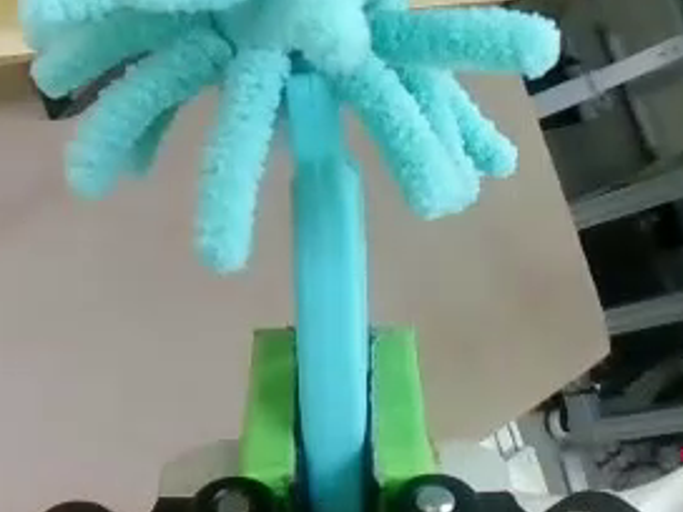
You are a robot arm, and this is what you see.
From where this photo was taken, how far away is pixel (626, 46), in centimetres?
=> 311.4 cm
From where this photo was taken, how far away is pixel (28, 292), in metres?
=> 0.648 m
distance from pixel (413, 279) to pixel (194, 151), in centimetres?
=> 26.5 cm
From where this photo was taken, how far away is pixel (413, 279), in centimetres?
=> 90.5 cm
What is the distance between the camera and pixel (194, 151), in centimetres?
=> 76.6 cm
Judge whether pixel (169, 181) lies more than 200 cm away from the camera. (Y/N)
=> N
